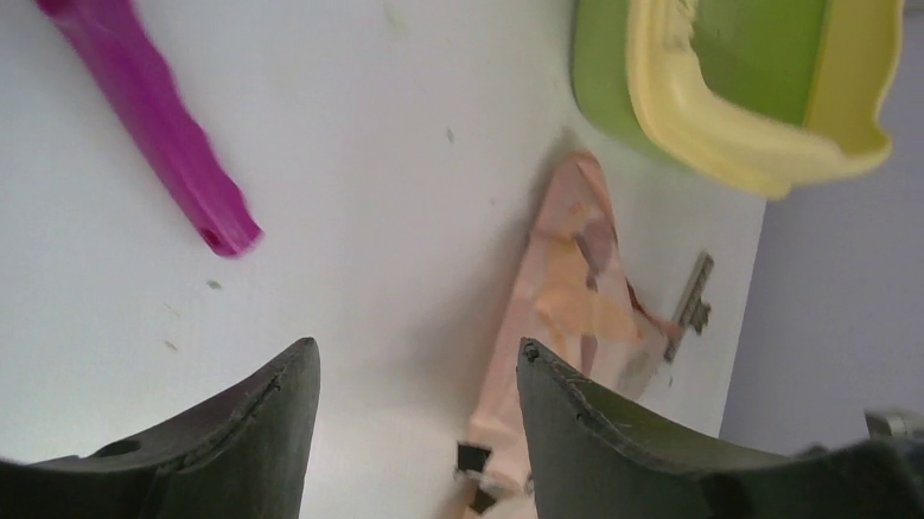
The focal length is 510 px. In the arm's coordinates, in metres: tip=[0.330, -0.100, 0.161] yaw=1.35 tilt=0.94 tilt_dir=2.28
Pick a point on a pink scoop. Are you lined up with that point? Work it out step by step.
Pink scoop: pixel (97, 24)
Going straight down, the gripper lands at: (235, 282)
Gap right in the image ~ -0.052 m
Gap up in the image ~ 0.112 m
Image right, in the arm's axes = (cos(yaw), sin(yaw)) = (cos(1.35), sin(1.35)) = (0.219, 0.976)
Image up, in the arm's axes = (-sin(yaw), cos(yaw)) = (-0.976, 0.219)
Move = gap right * image right + gap up * image up = -0.052 * (0.219, 0.976) + 0.112 * (-0.976, 0.219) = (-0.121, -0.026) m
Target = tip + move = (0.330, -0.100) + (-0.121, -0.026) = (0.209, -0.126) m
Length of the move = sqrt((-0.121)**2 + (-0.026)**2) = 0.124 m
Lined up (within 0.02 m)? 0.124 >= 0.02, so no
